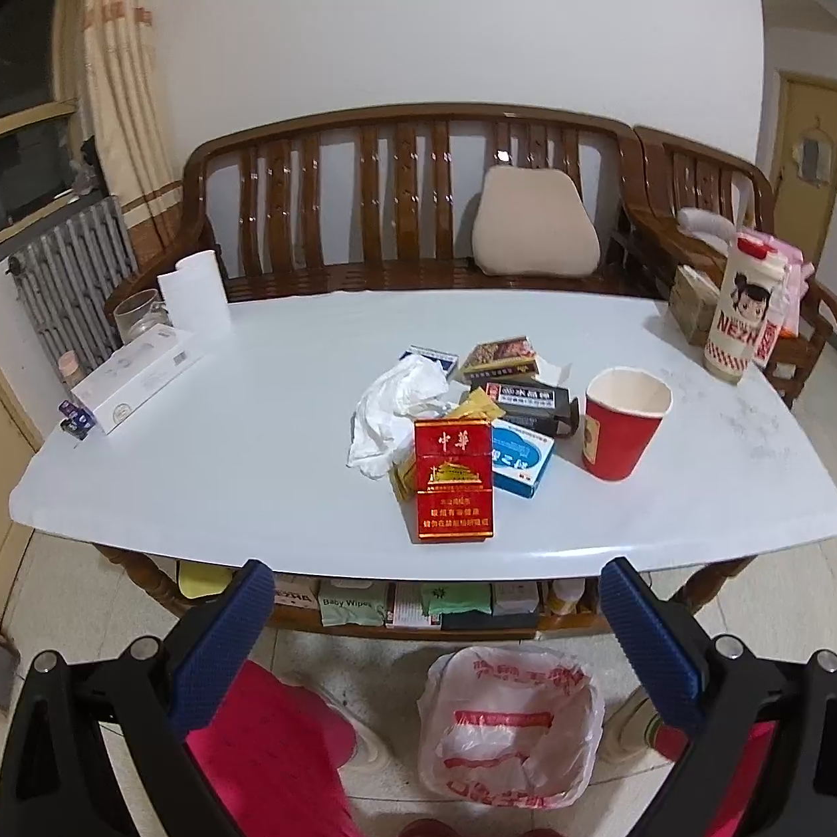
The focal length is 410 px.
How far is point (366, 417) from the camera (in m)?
0.371
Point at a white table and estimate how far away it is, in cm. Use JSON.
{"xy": [280, 453], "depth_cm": 38.2}
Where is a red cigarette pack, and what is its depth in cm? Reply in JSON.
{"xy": [453, 480], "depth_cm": 29.3}
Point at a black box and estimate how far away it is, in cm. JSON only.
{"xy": [530, 401], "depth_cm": 38.4}
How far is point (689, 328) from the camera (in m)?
0.509
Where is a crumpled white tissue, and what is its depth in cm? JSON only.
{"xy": [397, 413], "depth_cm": 37.3}
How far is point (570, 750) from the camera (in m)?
0.425
